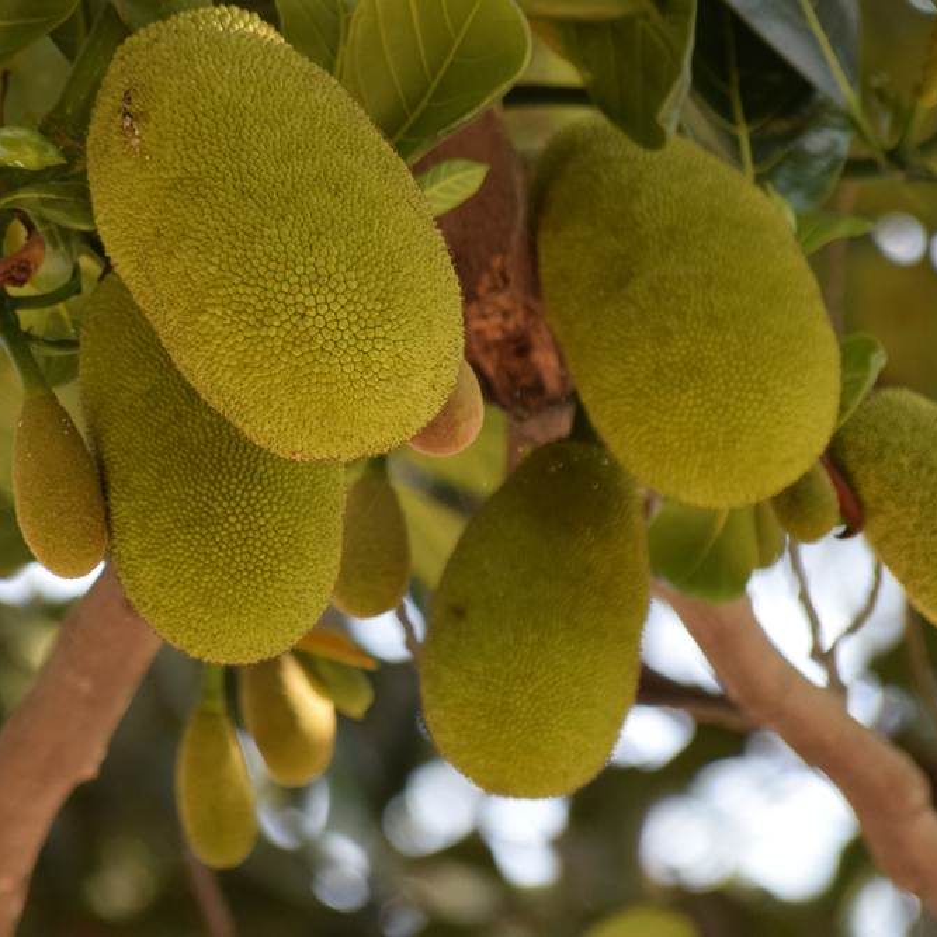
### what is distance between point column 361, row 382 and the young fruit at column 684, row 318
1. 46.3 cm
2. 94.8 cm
1

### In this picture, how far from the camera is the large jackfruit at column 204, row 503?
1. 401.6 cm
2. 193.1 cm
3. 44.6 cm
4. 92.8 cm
2

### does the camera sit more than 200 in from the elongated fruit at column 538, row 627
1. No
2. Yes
1

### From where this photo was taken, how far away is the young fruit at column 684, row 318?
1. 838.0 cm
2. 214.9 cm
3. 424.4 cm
2

